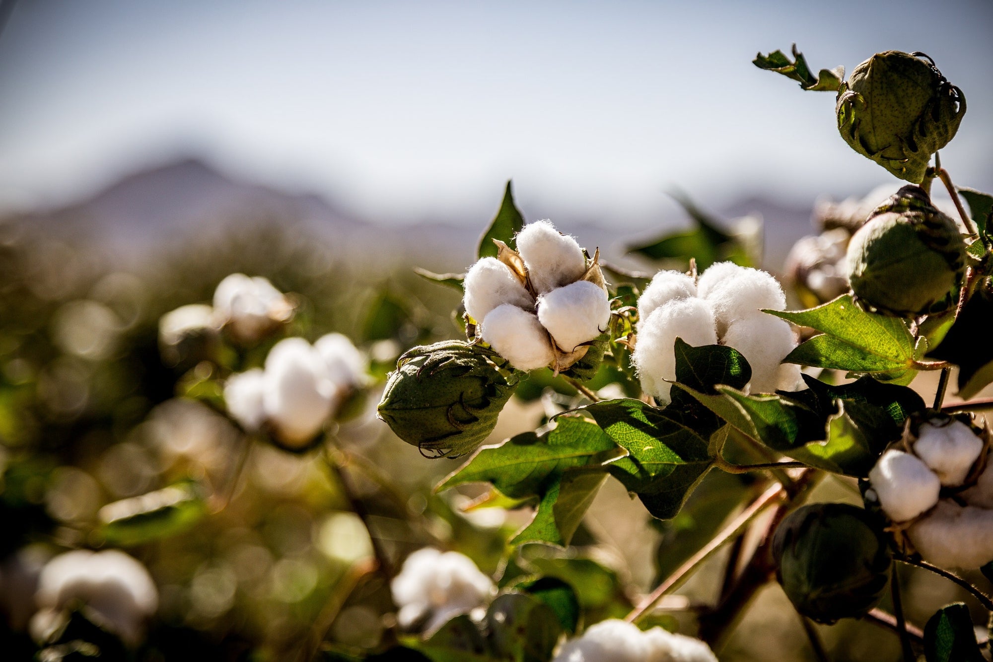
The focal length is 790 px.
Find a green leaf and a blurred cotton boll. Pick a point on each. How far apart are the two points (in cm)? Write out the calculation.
Green leaf: at (536, 458), depth ~ 29.7 cm
Blurred cotton boll: at (632, 644), depth ~ 30.6 cm
Gap across the image ~ 8.3 cm
Depth gap = 30.6 - 29.7 = 0.9 cm
Distance = sqrt(gap across the image**2 + depth gap**2) = sqrt(8.3**2 + 0.9**2) = 8.3 cm
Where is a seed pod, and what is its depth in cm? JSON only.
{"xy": [447, 397], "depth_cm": 26.4}
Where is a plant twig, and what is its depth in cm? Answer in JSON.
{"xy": [708, 551], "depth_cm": 29.5}
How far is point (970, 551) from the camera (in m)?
0.225
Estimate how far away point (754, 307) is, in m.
0.271
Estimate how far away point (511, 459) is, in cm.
29.6
